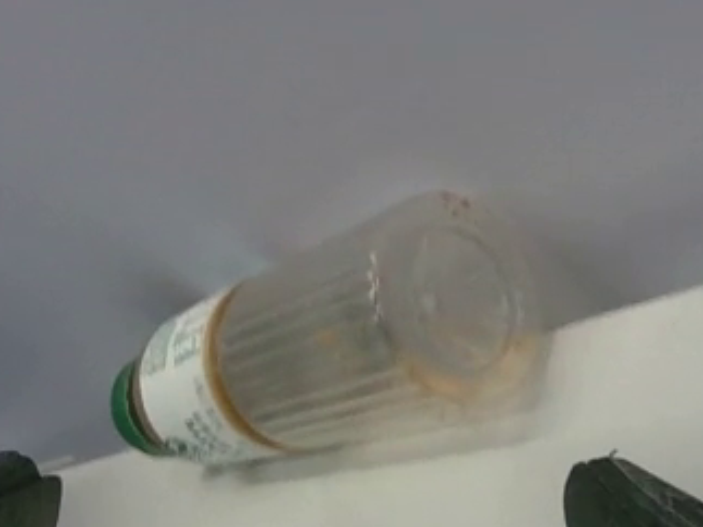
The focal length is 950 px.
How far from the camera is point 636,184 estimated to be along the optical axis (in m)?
0.20

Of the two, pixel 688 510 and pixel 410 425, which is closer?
pixel 688 510

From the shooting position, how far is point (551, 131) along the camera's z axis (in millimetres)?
198

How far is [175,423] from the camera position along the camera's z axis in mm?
283

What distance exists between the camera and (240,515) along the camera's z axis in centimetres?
30.2

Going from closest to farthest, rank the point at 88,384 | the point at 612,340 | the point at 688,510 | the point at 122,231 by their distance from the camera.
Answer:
the point at 688,510, the point at 612,340, the point at 122,231, the point at 88,384

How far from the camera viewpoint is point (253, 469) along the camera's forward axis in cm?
31.4

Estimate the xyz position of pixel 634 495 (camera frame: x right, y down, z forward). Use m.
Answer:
(0.037, 0.030, 0.121)

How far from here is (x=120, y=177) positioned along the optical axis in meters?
0.27

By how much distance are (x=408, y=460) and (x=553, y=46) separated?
11.4 cm

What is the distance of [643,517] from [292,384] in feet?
0.44

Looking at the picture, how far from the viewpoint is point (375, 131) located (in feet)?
0.71

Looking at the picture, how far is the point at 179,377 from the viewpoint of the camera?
27.3 centimetres

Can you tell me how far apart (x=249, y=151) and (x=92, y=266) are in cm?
10.7

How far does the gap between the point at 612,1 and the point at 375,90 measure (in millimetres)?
56

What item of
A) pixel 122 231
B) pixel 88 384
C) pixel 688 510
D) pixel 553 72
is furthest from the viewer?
pixel 88 384

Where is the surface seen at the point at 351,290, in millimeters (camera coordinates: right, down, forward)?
(0, 6, 212)

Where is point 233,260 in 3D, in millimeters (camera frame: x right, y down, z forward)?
(-36, 0, 285)

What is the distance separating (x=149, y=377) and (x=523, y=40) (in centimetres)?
16.4

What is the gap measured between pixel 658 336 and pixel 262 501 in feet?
0.48

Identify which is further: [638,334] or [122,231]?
[122,231]

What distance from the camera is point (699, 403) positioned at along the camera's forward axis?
0.586 feet

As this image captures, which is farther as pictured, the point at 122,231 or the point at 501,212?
the point at 122,231
